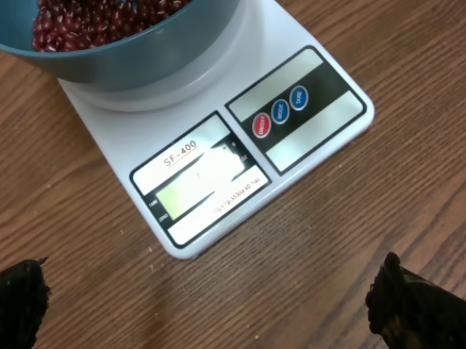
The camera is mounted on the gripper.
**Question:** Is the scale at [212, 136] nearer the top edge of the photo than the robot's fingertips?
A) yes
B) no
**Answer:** A

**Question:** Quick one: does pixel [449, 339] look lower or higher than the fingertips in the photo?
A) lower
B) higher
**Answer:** A

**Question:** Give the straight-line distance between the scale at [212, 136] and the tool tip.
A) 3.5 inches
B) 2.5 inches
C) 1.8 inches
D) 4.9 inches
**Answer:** D

